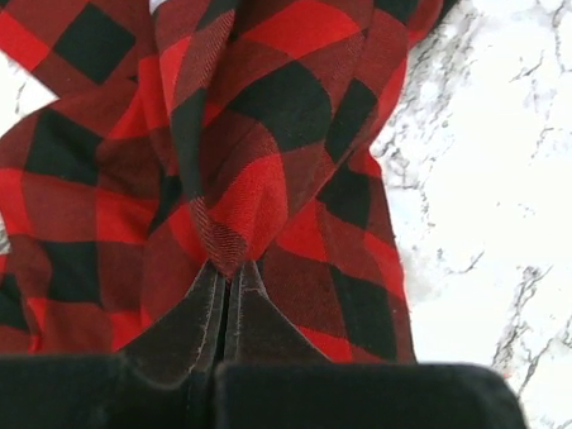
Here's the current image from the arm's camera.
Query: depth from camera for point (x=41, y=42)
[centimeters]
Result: 29.5 centimeters
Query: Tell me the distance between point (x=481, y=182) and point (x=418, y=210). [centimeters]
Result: 4.4 centimeters
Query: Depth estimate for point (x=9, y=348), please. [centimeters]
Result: 25.3 centimeters
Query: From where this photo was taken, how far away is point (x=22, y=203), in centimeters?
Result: 25.9 centimeters
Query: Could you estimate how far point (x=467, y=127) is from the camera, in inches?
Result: 12.6 inches
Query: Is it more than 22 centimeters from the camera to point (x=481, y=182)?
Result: Yes
